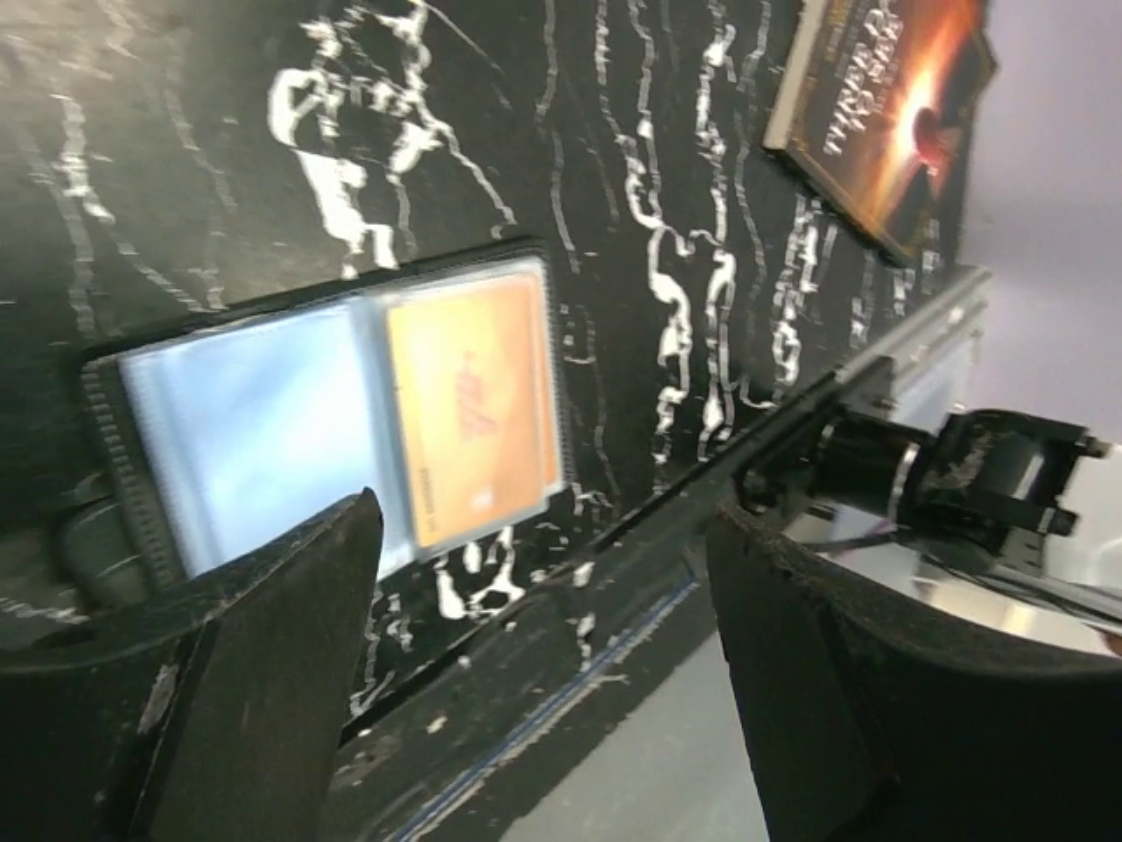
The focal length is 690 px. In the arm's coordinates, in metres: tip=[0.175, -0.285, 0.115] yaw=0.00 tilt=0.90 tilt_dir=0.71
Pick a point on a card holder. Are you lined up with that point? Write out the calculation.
Card holder: at (333, 420)
Spot straight below the gripper: (340, 416)
Gap right in the image ≈ -0.002 m
Gap up in the image ≈ -0.001 m
Image right, in the arm's axes = (cos(yaw), sin(yaw)) = (cos(0.00), sin(0.00)) = (1.000, 0.000)
Image up, in the arm's axes = (-sin(yaw), cos(yaw)) = (0.000, 1.000)
Move = gap right × image right + gap up × image up = -0.002 × (1.000, 0.000) + (-0.001) × (0.000, 1.000) = (-0.002, -0.001) m
New position = tip + move = (0.175, -0.285) + (-0.002, -0.001) = (0.173, -0.286) m
Length of the move = √((-0.002)² + (-0.001)²) = 0.002 m
Lined up (within 0.02 m)? 0.002 < 0.02, so yes
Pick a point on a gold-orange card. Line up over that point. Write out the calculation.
Gold-orange card: at (468, 407)
Spot straight below the gripper: (340, 416)
Gap right in the image ≈ 0.047 m
Gap up in the image ≈ -0.006 m
Image right, in the arm's axes = (cos(yaw), sin(yaw)) = (cos(0.00), sin(0.00)) = (1.000, 0.000)
Image up, in the arm's axes = (-sin(yaw), cos(yaw)) = (0.000, 1.000)
Move = gap right × image right + gap up × image up = 0.047 × (1.000, 0.000) + (-0.006) × (0.000, 1.000) = (0.047, -0.006) m
New position = tip + move = (0.175, -0.285) + (0.047, -0.006) = (0.222, -0.291) m
Length of the move = √(0.047² + (-0.006)²) = 0.047 m
Already lined up (within 0.02 m)? 0.047 ≥ 0.02, so no
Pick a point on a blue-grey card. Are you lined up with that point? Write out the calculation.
Blue-grey card: at (255, 430)
Spot straight below the gripper: (340, 416)
Gap right in the image ≈ -0.025 m
Gap up in the image ≈ 0.002 m
Image right, in the arm's axes = (cos(yaw), sin(yaw)) = (cos(0.00), sin(0.00)) = (1.000, 0.000)
Image up, in the arm's axes = (-sin(yaw), cos(yaw)) = (0.000, 1.000)
Move = gap right × image right + gap up × image up = -0.025 × (1.000, 0.000) + 0.002 × (0.000, 1.000) = (-0.025, 0.002) m
New position = tip + move = (0.175, -0.285) + (-0.025, 0.002) = (0.150, -0.283) m
Length of the move = √((-0.025)² + 0.002²) = 0.025 m
Lined up (within 0.02 m)? 0.025 ≥ 0.02, so no
